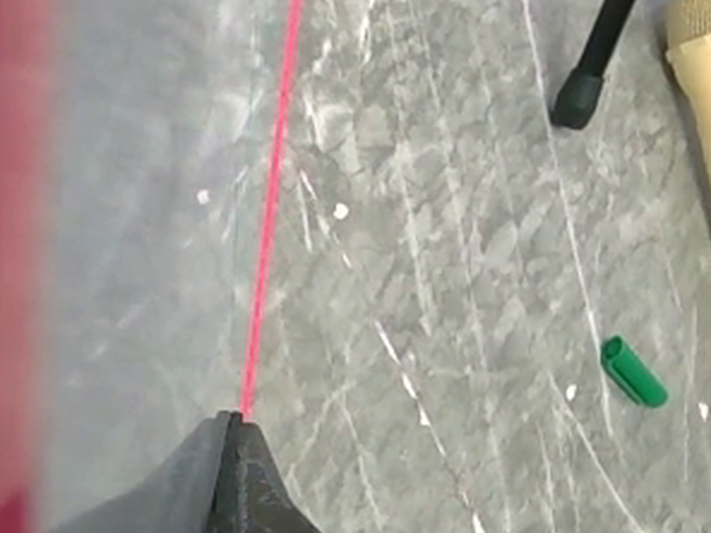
Find out if the surface at (702,30) is farther than 30 cm from the camera
Answer yes or no.
yes

What is the depth value of the surface at (474,159)? I need it in centimetres. Number only.
41.4

What's the depth to the surface at (656,234)? I need it in centimetres. Number only.
49.8

distance from camera to the surface at (680,260)? I need it in centimetres. Number only.
50.8

Camera distance of the surface at (611,75)? I need it in centimetres. Number only.
50.1

So how far away from us is the surface at (647,133) in this picture? I need it in centimetres. Number only.
51.2

Judge whether the surface at (594,397) lies more than 80 cm away from the camera. Answer yes or no.
no

Please give distance of the surface at (680,260) from the surface at (656,234). I need it in centimetres. Number only.
2.3

